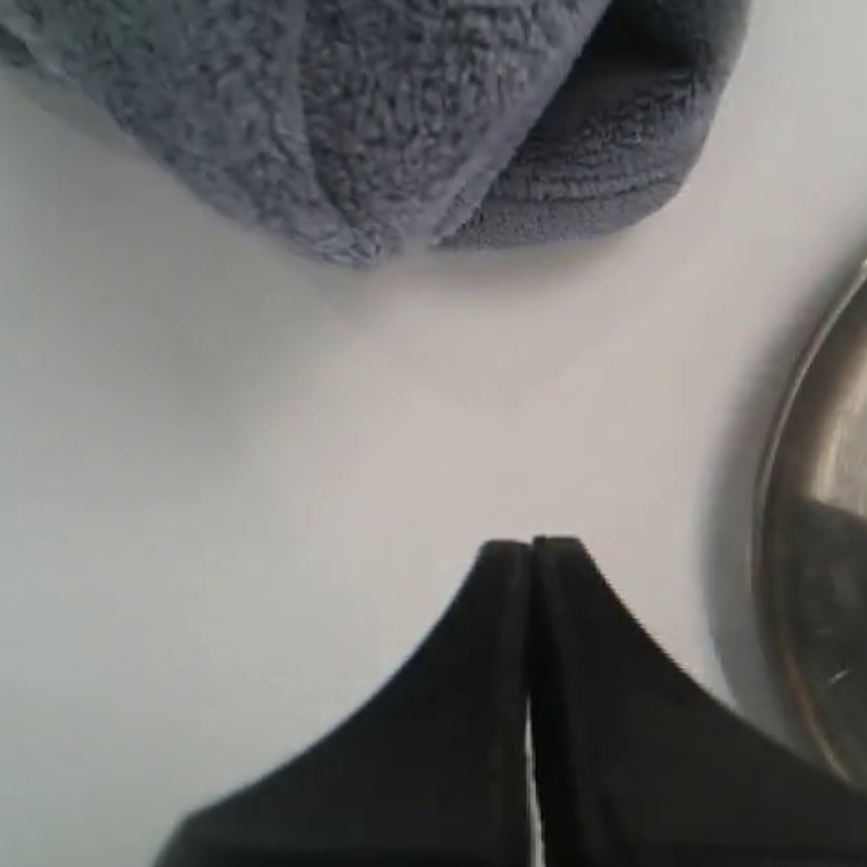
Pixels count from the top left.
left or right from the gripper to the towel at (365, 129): Left.
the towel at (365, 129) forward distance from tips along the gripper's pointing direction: 4.9cm.
